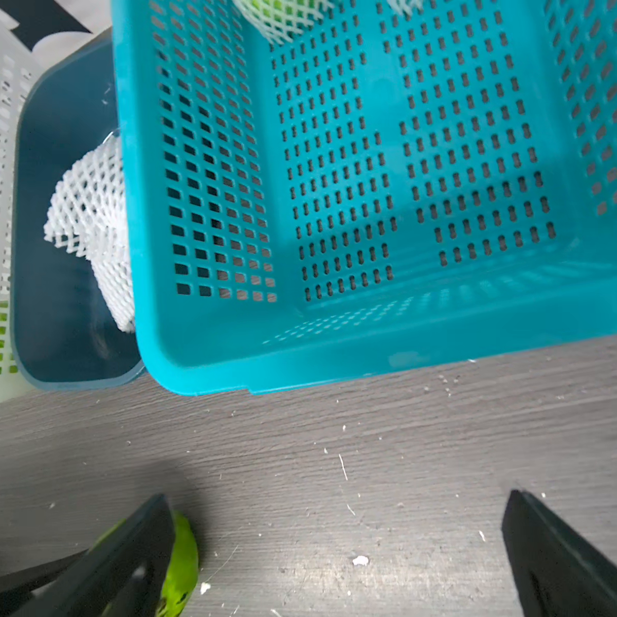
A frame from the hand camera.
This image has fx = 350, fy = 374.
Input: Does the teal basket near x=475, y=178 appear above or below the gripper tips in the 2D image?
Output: above
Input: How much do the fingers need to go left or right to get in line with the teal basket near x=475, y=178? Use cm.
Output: right 8.0
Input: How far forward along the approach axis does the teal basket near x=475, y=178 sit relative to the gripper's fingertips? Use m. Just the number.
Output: 0.170
